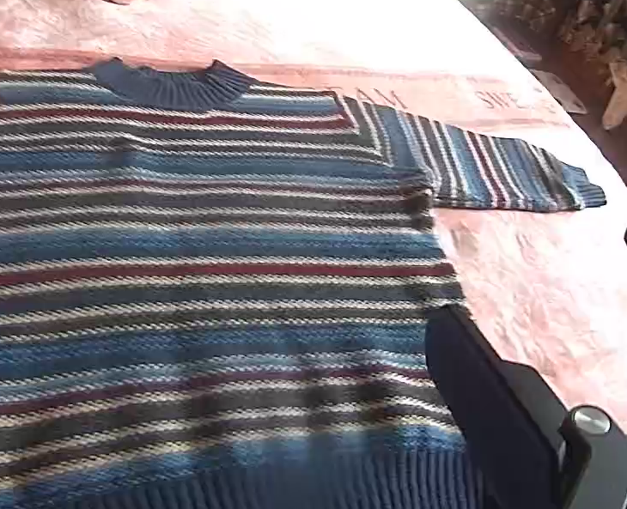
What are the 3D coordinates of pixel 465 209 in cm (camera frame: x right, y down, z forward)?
(19.1, -5.0, 64.6)

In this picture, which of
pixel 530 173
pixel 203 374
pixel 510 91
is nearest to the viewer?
pixel 203 374

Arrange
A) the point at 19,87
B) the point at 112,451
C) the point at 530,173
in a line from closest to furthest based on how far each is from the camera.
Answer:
the point at 112,451, the point at 19,87, the point at 530,173

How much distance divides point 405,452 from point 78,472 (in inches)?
9.72

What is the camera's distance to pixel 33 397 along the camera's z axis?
33.5 cm

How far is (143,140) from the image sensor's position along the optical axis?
526mm

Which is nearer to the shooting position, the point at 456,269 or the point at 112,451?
the point at 112,451

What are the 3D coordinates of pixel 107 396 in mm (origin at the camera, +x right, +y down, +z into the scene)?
(-144, 108, 357)

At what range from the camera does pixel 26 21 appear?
597mm

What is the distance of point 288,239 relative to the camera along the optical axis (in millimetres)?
515

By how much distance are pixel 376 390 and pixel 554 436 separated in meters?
0.362

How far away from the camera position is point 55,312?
14.92 inches

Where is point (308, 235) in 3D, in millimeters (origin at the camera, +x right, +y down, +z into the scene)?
(-5, -19, 526)

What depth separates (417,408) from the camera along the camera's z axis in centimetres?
43.5

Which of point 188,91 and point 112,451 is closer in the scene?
point 112,451

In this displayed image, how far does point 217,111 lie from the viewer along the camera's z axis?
23.41 inches

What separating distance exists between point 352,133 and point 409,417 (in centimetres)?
36.1

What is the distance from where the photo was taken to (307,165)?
58.8 centimetres

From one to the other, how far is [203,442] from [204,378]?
0.053 metres

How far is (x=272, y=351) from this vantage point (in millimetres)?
433

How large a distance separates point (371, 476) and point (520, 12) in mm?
2613

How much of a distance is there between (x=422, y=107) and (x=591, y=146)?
0.440 metres

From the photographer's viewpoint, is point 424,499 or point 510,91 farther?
point 510,91
